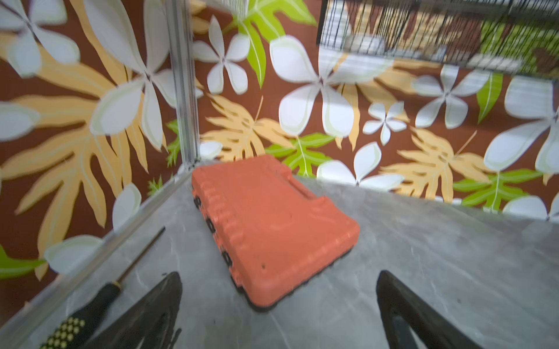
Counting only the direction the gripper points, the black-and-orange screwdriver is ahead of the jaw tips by 0.040 meters.
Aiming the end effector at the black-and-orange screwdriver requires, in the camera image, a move down.
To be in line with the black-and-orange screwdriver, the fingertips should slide 0.189 meters to the left.
